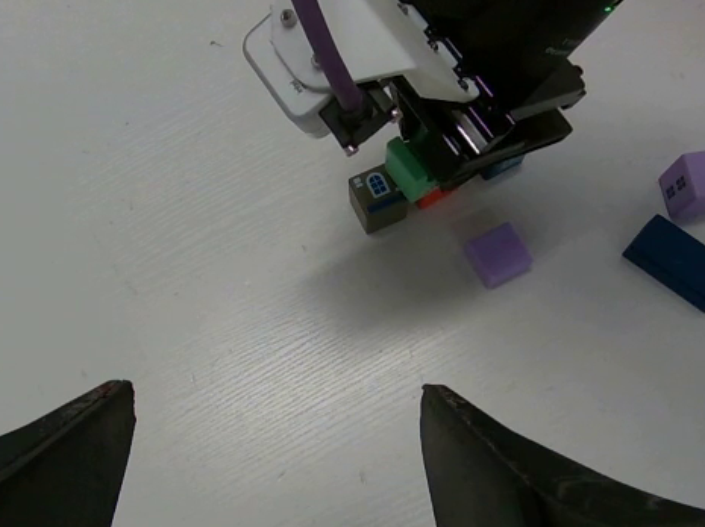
1. For someone opposite the camera, to bring the purple cube at (702,180) closer to the green block at (405,168), should I say move it to your left or right?
1: left
2: right
2: right
2. After the wrist spins the camera 180 degrees about its viewing axis, where does the purple cube at (702,180) appear, right or left?
1: right
2: left
2: left
